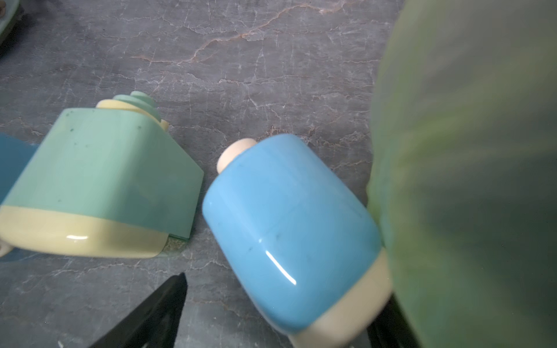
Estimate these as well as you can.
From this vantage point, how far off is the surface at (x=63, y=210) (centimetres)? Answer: about 7.8 cm
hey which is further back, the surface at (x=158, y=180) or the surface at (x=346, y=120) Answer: the surface at (x=346, y=120)
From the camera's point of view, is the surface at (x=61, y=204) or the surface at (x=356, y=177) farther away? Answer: the surface at (x=356, y=177)
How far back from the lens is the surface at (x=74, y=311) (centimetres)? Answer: about 13.8 cm
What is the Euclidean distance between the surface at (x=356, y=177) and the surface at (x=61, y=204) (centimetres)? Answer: about 17.0 cm
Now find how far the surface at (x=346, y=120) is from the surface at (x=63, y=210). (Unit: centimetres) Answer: about 18.7 cm
